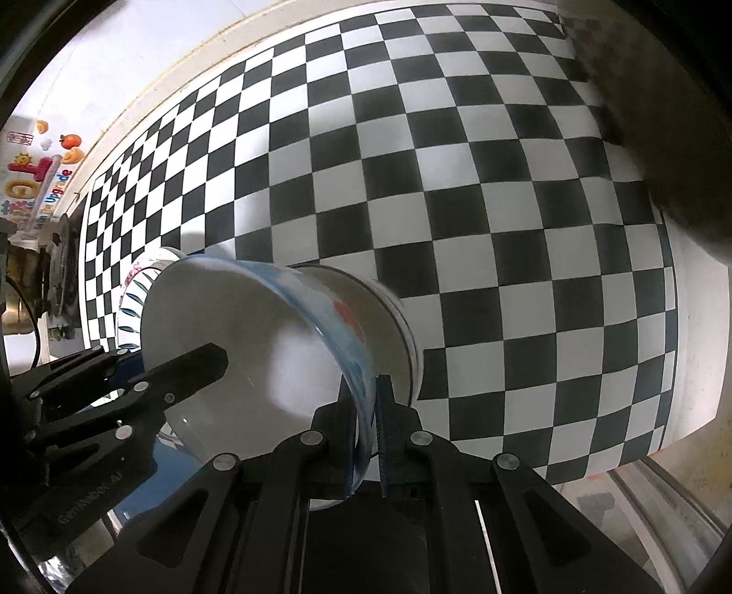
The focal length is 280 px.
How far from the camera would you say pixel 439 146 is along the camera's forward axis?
18.9cm

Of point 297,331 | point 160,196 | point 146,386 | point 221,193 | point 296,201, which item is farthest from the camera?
point 160,196

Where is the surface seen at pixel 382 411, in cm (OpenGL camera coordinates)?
(0.7, -3.4, -9.2)

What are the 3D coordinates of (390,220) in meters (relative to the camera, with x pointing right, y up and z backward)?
(0.020, 0.067, -0.203)

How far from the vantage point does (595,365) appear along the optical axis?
162 millimetres

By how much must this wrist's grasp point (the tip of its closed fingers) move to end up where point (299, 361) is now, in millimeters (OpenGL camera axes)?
(-36, 8, -21)

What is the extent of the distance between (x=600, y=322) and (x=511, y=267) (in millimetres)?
89

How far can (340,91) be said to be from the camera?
0.21 m

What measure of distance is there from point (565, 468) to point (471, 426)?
0.354ft

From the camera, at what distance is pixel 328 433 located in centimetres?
8.1

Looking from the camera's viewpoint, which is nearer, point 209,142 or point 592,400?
point 592,400

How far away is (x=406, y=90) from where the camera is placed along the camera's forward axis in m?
0.19

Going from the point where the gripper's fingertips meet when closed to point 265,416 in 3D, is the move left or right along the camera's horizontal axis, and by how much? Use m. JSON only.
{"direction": "left", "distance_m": 0.060}

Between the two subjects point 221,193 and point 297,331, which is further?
point 221,193

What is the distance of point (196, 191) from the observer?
0.841 ft

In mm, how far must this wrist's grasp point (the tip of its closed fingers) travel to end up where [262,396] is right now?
66

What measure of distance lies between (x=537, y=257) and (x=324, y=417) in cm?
18.0

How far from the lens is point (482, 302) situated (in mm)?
188

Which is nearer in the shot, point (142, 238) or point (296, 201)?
point (296, 201)

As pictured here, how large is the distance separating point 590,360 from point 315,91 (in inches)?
13.43

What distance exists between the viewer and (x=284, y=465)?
63 mm

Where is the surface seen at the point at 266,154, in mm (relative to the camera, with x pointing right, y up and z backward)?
(-93, 149, -230)

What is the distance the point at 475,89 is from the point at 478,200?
113 millimetres

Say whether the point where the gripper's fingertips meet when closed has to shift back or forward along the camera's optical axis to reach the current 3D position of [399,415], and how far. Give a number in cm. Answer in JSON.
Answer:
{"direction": "back", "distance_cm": 4.0}

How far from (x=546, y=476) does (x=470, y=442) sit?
0.09 meters

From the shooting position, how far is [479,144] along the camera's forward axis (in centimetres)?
18.0

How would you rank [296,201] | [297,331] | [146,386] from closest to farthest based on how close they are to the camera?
[146,386] → [297,331] → [296,201]
